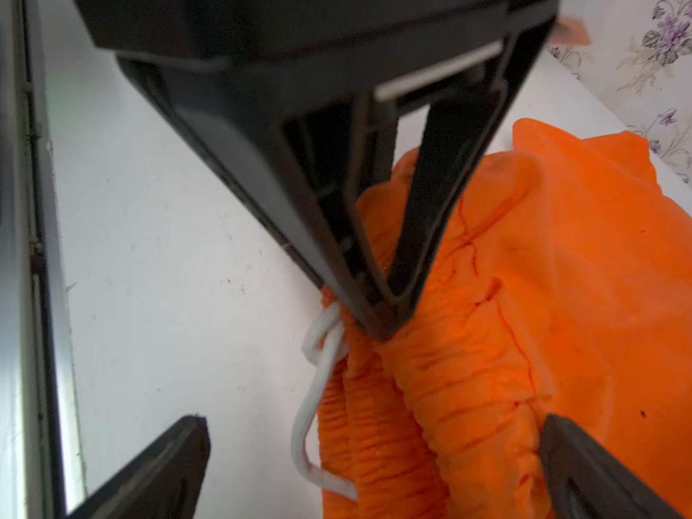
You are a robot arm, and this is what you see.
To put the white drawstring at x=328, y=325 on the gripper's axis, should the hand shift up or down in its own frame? Up
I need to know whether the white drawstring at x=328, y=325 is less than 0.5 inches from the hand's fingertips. Nope
